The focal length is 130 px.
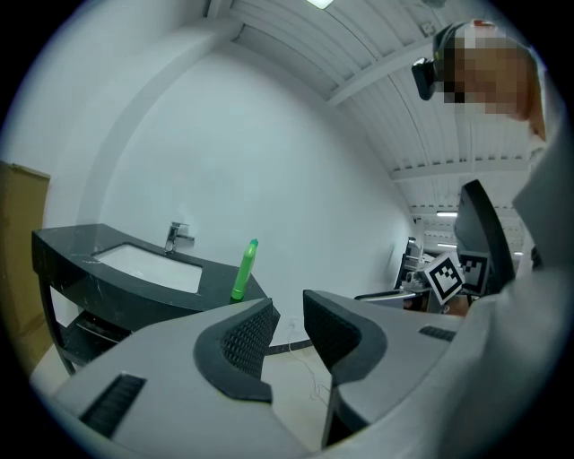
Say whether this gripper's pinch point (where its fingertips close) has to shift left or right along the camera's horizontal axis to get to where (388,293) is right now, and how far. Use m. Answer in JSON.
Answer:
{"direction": "right", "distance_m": 0.176}

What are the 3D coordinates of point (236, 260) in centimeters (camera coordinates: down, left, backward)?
(20.9, 34.2, -83.6)

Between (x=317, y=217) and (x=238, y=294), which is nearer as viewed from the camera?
(x=238, y=294)

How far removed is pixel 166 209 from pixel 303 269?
3.494 feet

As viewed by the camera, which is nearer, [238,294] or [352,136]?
[238,294]

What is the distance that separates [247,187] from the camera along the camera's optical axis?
838mm

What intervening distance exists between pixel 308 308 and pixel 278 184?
0.93 m

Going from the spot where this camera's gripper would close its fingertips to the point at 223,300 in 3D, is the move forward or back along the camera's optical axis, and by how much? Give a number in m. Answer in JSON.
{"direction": "forward", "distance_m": 0.295}

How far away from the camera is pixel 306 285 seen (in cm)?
114.7

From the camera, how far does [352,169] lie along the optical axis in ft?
4.52

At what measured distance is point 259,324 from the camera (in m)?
0.09

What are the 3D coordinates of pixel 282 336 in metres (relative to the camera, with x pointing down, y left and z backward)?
(1.010, 0.054, -1.062)

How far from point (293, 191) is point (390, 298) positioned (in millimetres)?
939

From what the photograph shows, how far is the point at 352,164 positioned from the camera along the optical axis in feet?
4.54

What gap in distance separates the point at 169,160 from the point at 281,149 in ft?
2.47

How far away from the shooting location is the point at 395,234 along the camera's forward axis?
2.26 metres

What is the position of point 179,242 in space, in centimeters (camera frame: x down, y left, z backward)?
(8.1, 62.9, -65.6)

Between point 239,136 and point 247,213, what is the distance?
0.53 metres

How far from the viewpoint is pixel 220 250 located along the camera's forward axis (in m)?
0.78

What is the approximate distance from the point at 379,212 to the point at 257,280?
74.51 inches

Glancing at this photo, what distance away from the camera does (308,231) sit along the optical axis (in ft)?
3.66

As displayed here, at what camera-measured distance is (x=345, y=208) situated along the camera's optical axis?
4.404 feet

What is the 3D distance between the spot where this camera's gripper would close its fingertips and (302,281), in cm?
110.2

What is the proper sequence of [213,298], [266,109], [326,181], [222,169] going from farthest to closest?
[326,181] → [266,109] → [222,169] → [213,298]

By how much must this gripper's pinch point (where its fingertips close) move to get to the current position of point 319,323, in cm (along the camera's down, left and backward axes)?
(1.6, -1.5, 2.4)

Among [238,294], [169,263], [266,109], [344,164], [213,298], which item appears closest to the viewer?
[213,298]

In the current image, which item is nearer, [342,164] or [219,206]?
[219,206]
